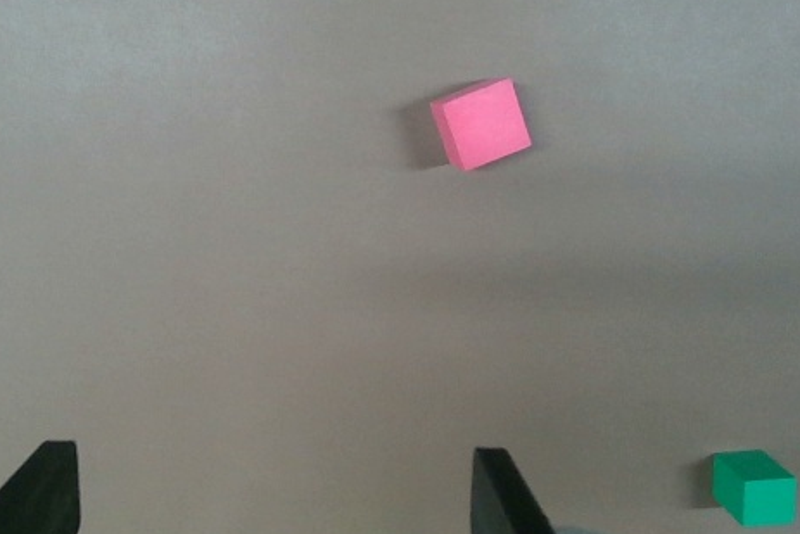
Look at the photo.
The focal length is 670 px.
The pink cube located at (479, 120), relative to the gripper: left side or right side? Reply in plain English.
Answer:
The lateral correction needed for the pink cube located at (479, 120) is to the right.
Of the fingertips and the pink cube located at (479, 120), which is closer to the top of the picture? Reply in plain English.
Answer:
The pink cube located at (479, 120) is closer to the top edge than the fingertips.
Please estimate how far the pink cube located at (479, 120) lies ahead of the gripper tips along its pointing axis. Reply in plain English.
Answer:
Counting only the direction the gripper points, the pink cube located at (479, 120) is ahead of the jaw tips by 395 mm.
